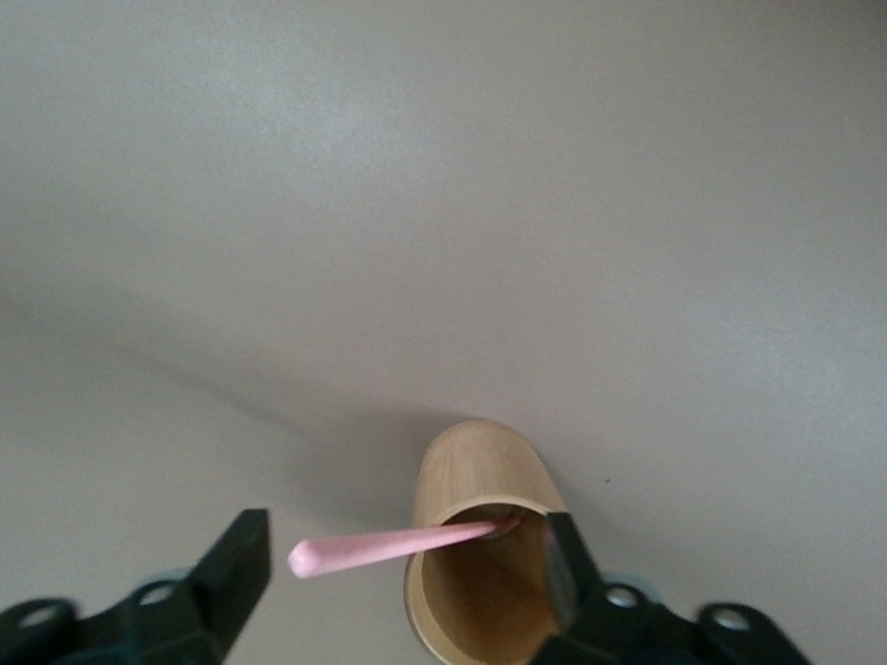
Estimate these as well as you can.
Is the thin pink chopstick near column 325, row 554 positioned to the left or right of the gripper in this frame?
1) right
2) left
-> 2
